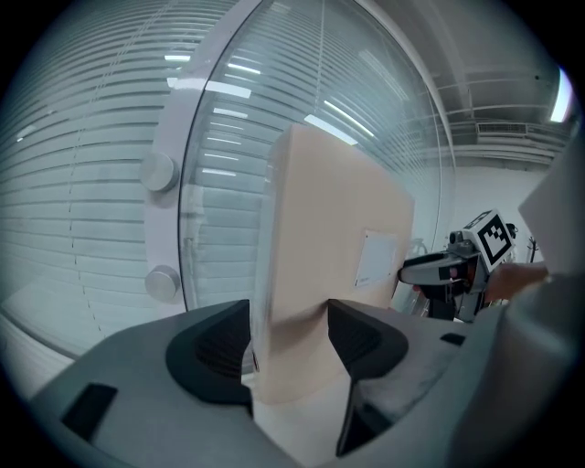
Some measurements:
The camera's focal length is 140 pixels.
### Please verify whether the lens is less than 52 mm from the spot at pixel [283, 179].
No

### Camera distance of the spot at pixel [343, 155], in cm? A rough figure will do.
I'd say 9 cm.

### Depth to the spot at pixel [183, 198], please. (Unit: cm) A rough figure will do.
11 cm, roughly.

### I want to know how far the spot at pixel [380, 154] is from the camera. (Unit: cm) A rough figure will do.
About 26 cm.

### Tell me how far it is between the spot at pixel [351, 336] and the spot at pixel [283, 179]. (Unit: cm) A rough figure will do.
Straight line: 10 cm.

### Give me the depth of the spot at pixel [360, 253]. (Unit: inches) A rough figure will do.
Depth: 4 in.

